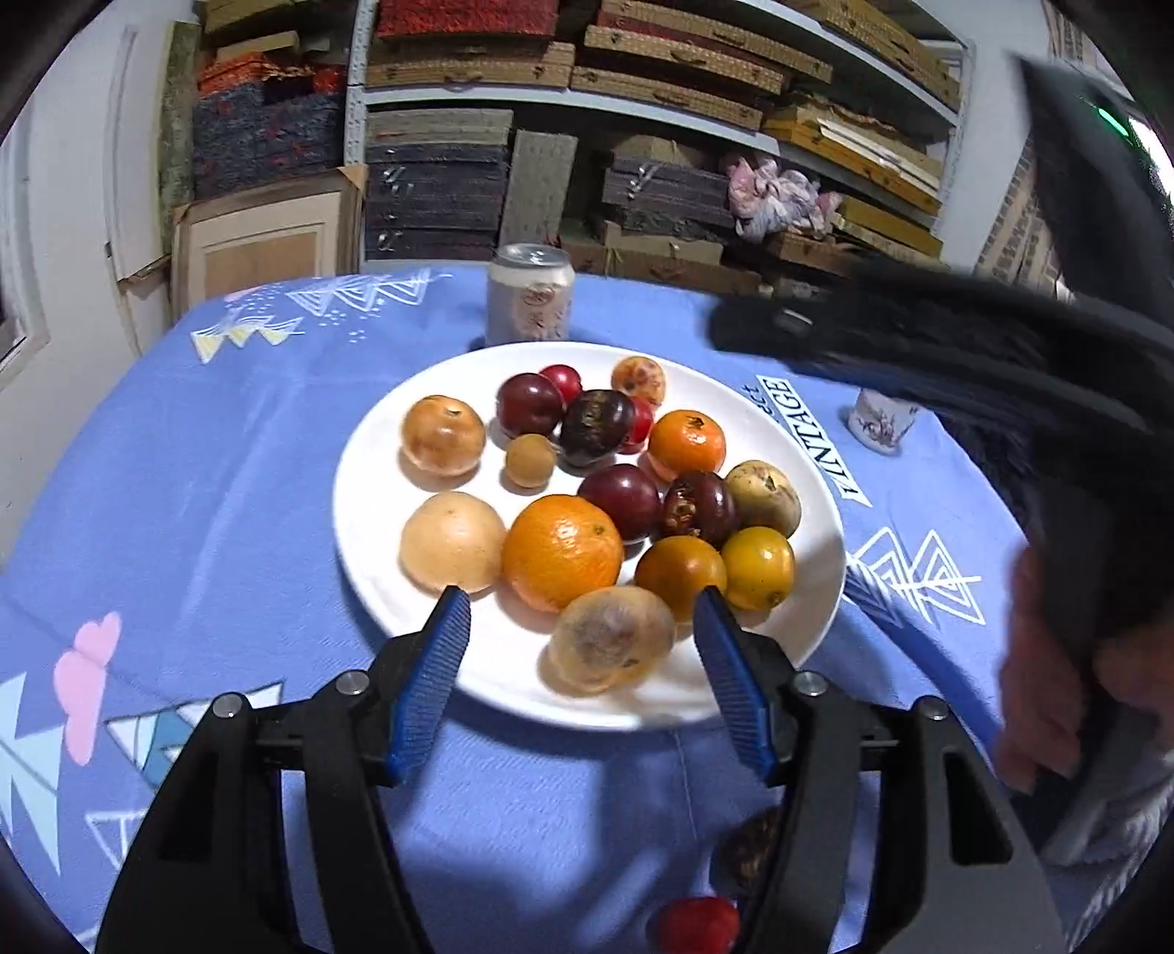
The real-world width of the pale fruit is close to 1.8 inches.
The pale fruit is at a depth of 5.4 inches.
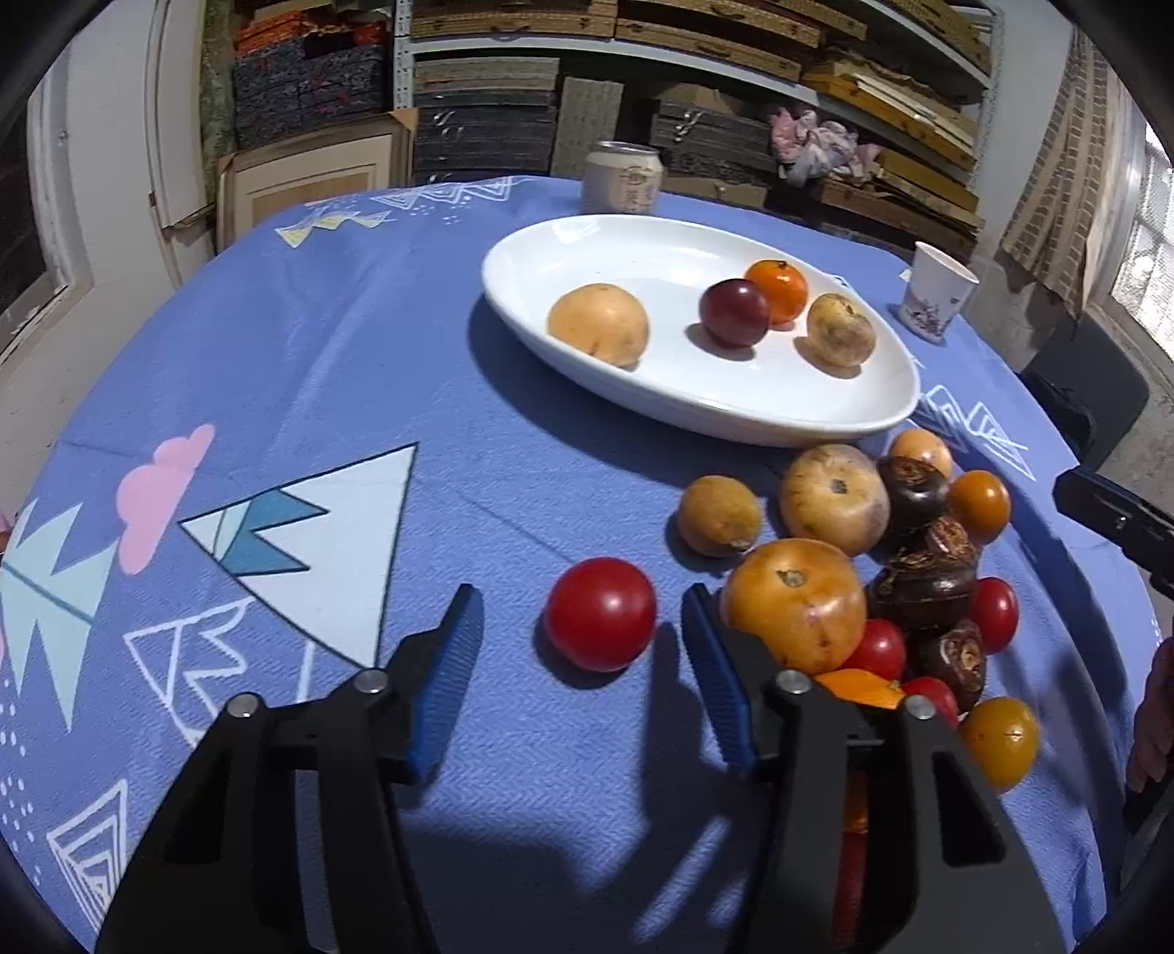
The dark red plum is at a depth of 8.1 inches.
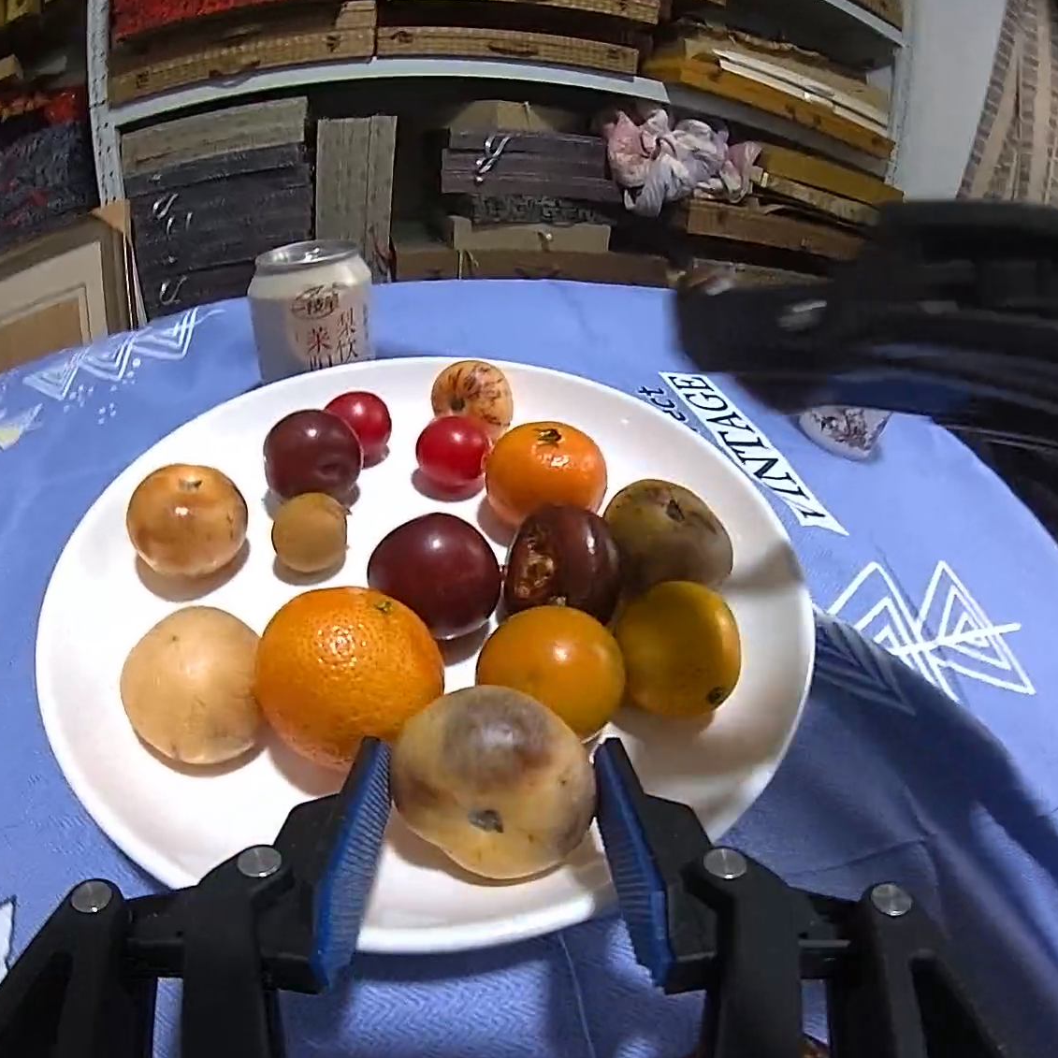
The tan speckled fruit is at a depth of 4.0 inches.
